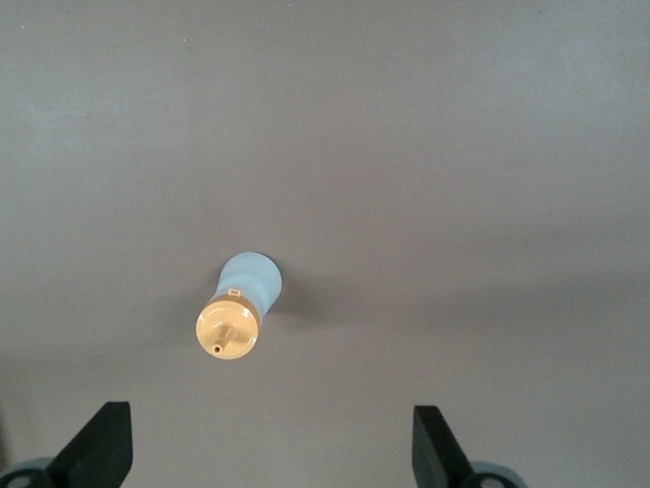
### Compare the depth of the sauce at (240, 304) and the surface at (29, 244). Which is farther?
surface at (29, 244)

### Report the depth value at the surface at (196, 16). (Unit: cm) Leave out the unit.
50.2

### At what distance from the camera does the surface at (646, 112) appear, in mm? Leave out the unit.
526

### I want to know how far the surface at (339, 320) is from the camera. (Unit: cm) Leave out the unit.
56.8

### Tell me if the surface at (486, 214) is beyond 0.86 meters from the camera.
No

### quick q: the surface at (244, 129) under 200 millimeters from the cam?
No

